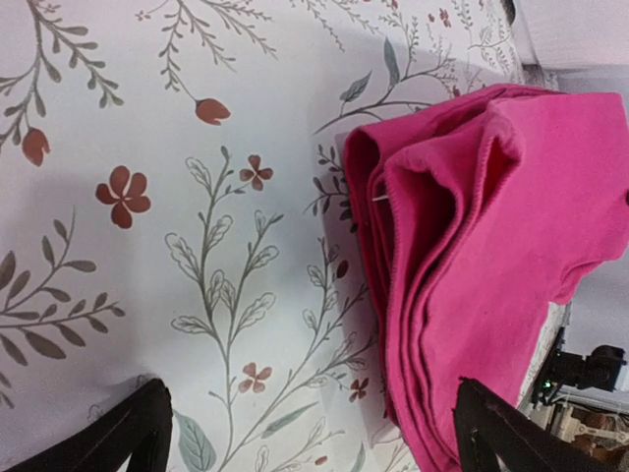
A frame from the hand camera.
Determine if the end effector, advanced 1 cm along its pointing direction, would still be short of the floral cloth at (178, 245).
yes
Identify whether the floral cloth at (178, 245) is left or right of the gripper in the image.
left
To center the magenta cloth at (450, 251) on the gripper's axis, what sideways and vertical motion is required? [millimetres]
45 mm to the right, 36 mm up
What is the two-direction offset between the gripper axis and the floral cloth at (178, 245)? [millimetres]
42 mm to the left, 41 mm up
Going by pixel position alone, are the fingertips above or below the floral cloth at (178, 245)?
below
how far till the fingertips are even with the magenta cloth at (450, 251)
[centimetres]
approximately 3 cm
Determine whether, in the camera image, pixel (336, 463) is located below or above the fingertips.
below
